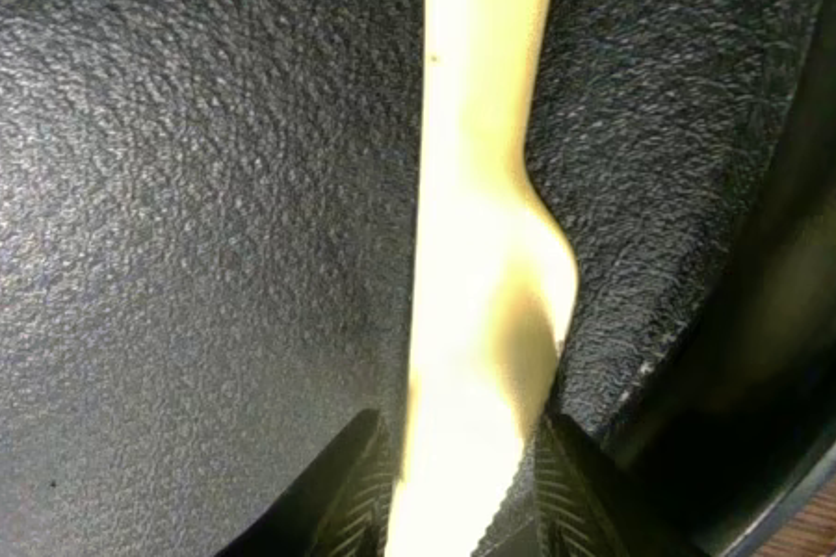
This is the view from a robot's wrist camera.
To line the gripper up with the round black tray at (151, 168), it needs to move 44 millimetres to the left.
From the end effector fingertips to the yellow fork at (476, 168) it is 46 millimetres.
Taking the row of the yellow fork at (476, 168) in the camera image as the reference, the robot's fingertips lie below it.
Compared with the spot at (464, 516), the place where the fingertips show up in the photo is higher.
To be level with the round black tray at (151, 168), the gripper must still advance 8 millimetres.
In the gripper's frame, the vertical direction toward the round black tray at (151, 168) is up.
